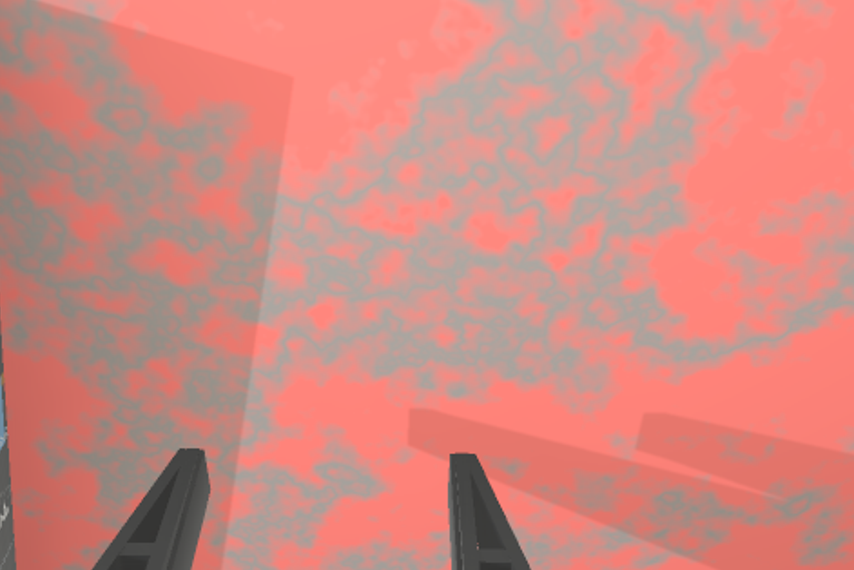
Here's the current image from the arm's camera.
depth reading for the surface at 383,151: 12.0 centimeters.
range to the surface at 227,454 from gripper tips: 3.7 centimeters.
lateral gap from the jaws to the surface at 383,151: 0.8 centimeters right.
